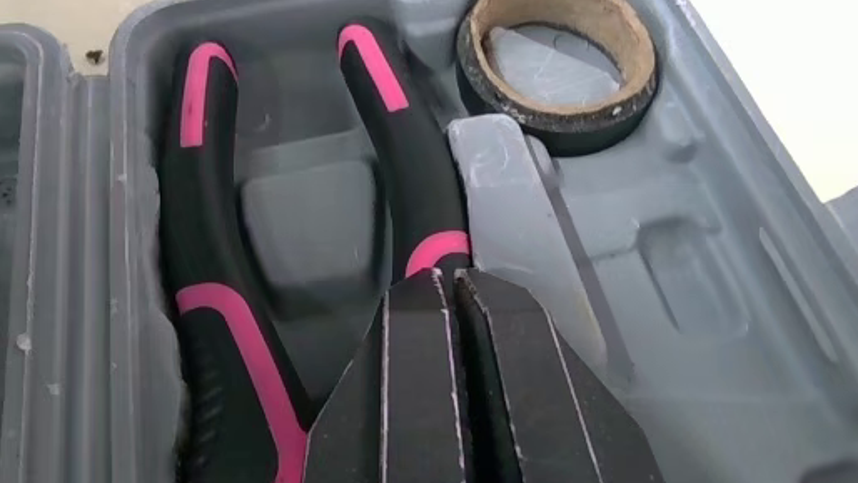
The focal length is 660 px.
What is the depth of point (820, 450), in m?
0.094
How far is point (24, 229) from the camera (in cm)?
10.0
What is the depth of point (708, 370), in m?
0.102
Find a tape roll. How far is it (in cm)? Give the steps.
Position in the image: (573, 4)
Opposite edges: (469, 12), (647, 108)
Size in the image = sqrt((647 - 469)^2 + (108 - 12)^2) = 202 px
Physical size ≈ 3.9 cm
Distance from the camera = focal length * physical size / size in the image = 660 * 3.9 / 202 = 12.7 cm
